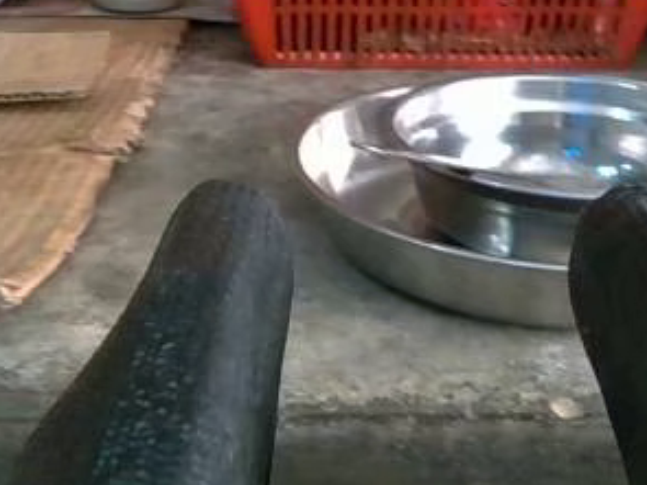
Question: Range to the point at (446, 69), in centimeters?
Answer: 55.2 cm.

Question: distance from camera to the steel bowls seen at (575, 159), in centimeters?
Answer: 36.5 cm.

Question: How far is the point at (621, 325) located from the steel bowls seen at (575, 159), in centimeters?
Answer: 28.7 cm.

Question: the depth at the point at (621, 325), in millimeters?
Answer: 91 mm.

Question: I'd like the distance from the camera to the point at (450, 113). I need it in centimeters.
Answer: 36.5 cm.

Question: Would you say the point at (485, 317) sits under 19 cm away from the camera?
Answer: No.

